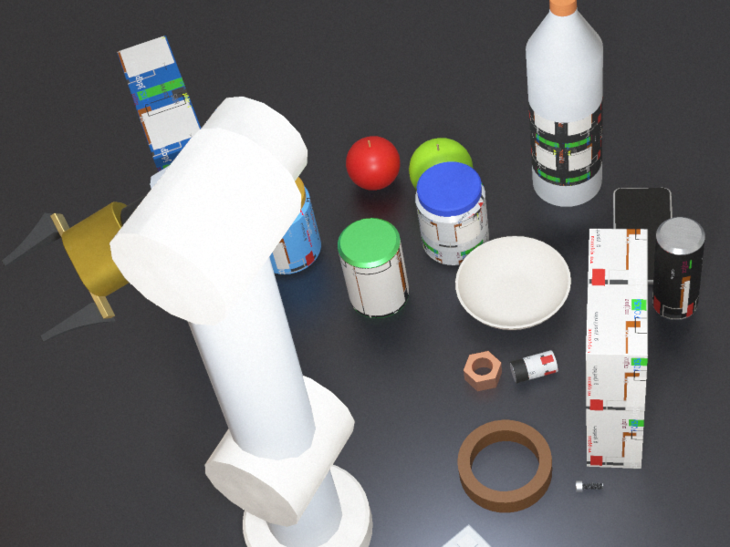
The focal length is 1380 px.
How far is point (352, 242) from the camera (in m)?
1.61
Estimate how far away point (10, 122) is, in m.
1.96
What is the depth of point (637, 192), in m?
1.73
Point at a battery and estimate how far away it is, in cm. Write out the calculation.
Location: (534, 366)
Edges: (512, 372), (555, 360)
Span in pixels = √((555 - 512)² + (372 - 360)²) = 45 px
Real span ≈ 5.1 cm
Depth = focal length × real span / span in pixels = 1380 × 5.1 / 45 = 156.4 cm
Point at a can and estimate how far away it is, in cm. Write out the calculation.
Location: (373, 267)
Edges: (363, 219), (383, 316)
Span in pixels = √((383 - 363)² + (316 - 219)²) = 99 px
Real span ≈ 12.4 cm
Depth = focal length × real span / span in pixels = 1380 × 12.4 / 99 = 172.8 cm
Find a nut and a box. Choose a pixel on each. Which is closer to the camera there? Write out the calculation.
Nut: at (479, 363), depth ≈ 160.4 cm
Box: at (616, 347), depth ≈ 133.6 cm
Depths: 133.6 < 160.4
Answer: box
